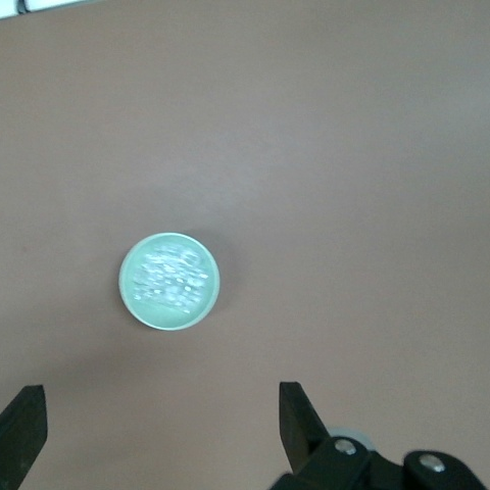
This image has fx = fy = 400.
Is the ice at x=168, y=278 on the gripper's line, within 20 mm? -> nope
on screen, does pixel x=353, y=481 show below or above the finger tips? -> below
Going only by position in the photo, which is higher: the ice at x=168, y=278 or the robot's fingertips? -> the ice at x=168, y=278
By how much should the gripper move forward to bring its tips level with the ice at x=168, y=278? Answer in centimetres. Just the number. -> 40.8
